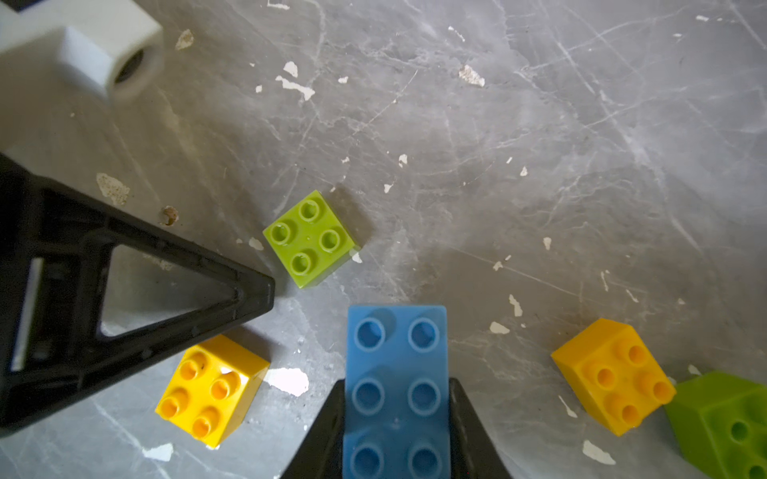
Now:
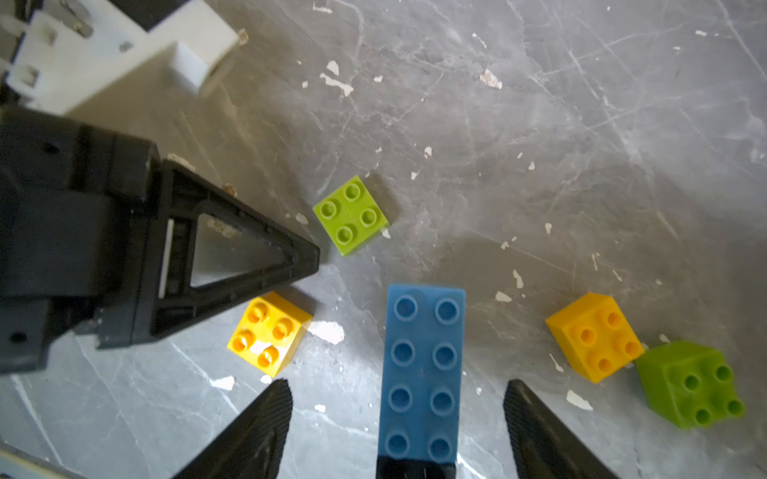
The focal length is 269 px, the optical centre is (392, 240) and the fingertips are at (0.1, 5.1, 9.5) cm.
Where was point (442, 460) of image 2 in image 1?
out of view
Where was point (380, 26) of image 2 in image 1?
[343, 22]
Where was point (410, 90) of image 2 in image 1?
[380, 90]
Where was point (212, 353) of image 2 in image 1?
[145, 415]
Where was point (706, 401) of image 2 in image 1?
[757, 454]
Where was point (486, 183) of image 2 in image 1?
[472, 193]
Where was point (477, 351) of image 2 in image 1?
[471, 397]
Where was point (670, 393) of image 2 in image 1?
[712, 444]
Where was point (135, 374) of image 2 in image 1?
[48, 446]
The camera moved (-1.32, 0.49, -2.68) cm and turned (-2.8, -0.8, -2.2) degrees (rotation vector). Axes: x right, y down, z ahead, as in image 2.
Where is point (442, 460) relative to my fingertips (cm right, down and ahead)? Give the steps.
In image 1: out of view, so can't triangulate
Depth by eye ≈ 8.9 cm
Right of the camera ≈ 1.6 cm
Down from the camera ≈ 6.8 cm
Offset = (right, down, depth) - fingertips = (1.6, 6.8, 8.9) - (0.1, 5.1, 9.5) = (1.5, 1.7, -0.6) cm
Between the fingers? maybe
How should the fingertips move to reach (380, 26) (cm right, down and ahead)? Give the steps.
In image 1: (343, 22)
Lens distortion: small
With the camera's turn undone = (343, 22) rotated by (2.8, 0.8, 2.2) degrees = (354, -2)
Parallax in y = -2 - 26 = -28 px
Pixels from centre = -2 - 240 = -242 px
Depth = (focal length * move down - pixels from centre * move ahead) / parallax = (269 * 0.49 - (-242) * (-2.68)) / (-28) = (131.81 - 648.56) / (-28) = -516.75 / (-28) = 18.5 cm
Right of the camera ≈ -0.9 cm
Down from the camera ≈ -13.8 cm
Offset = (right, down, depth) - fingertips = (-0.9, -13.8, 18.5) - (0.1, 5.1, 9.5) = (-1.0, -18.9, 9.0) cm
Between the fingers? no
